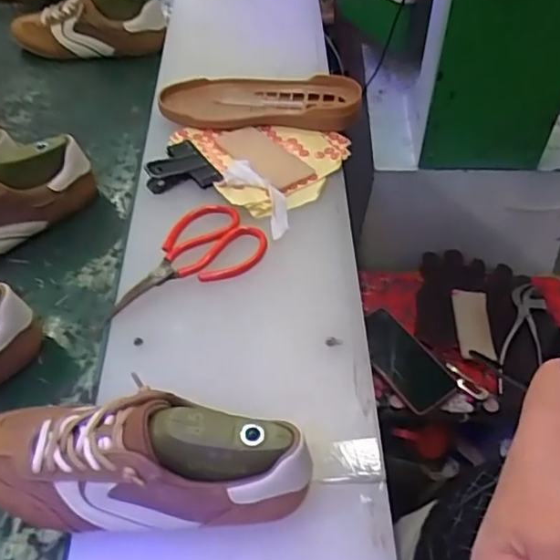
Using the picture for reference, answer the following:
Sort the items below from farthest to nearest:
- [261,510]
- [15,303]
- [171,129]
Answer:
[171,129]
[15,303]
[261,510]

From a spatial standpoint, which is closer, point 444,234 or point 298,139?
point 298,139

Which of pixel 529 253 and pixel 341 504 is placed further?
pixel 529 253

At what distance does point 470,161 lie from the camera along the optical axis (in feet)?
2.73

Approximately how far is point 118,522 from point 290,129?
50.4 centimetres

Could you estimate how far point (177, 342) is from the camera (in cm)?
55.2

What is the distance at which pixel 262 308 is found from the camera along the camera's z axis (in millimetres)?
579

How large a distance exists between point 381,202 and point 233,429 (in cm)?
57.7

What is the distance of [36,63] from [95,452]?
2.710 ft

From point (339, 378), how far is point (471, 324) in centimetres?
40.7

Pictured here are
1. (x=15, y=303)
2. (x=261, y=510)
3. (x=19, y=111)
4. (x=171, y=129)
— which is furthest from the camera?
(x=19, y=111)

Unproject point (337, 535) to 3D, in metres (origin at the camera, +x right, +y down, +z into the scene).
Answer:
(0.044, 0.193, 0.435)

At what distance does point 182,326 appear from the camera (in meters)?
0.56

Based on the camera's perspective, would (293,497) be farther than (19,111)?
No

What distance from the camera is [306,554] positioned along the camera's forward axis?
43.1 centimetres

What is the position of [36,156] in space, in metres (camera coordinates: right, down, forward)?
(-0.288, -0.146, 0.683)

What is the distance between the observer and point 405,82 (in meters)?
1.00

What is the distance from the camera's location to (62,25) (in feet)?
3.16

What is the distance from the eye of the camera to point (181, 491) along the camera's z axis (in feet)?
1.30

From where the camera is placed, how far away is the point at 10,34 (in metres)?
1.04

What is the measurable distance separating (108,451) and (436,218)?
668 millimetres

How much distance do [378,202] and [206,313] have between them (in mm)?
424

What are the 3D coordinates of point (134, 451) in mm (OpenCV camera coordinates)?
(-98, 116, 389)
